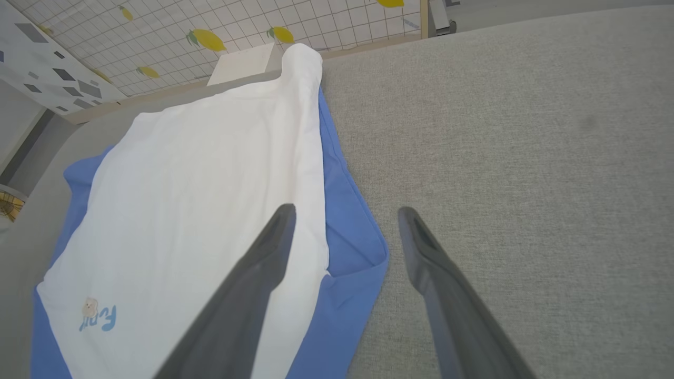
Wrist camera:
quick q: the spot at pixel (181, 286) under 0.1 meters from the cam? Yes or no?
Answer:
no
Could you figure out which of the spot at pixel (50, 311) and the spot at pixel (615, 89) is farther away? Answer in a sentence.
Answer:
Ranking the spot at pixel (50, 311) and the spot at pixel (615, 89) by depth, the farther comes out as the spot at pixel (50, 311).
depth of the spot at pixel (366, 119)
Use m. Answer in a sentence.
Answer:
The z-distance from the camera to the spot at pixel (366, 119) is 0.260 meters.
Let me know the depth of the spot at pixel (384, 13). Use m. Answer in a sentence.
Answer:
Relative to the camera, the spot at pixel (384, 13) sits at a depth of 0.693 meters.
distance the spot at pixel (489, 292) and the spot at pixel (384, 13)
Use m. Answer in a sentence.
Answer:
As the crow flies, the spot at pixel (489, 292) to the spot at pixel (384, 13) is 0.757 meters.
At what distance from the camera does the spot at pixel (462, 240) appear? Use m. Answer in a sentence.
Answer:
In camera coordinates, the spot at pixel (462, 240) has a depth of 0.182 meters.
Give the depth of the spot at pixel (489, 292) relative to the camera. Use m. Answer in a sentence.
Answer:
The spot at pixel (489, 292) has a depth from the camera of 0.165 meters.
I'd like to know the distance between the spot at pixel (50, 311) and the spot at pixel (366, 119). Use m. Answer in a sentence.
Answer:
Taking depth into account, the spot at pixel (50, 311) and the spot at pixel (366, 119) are 0.397 meters apart.
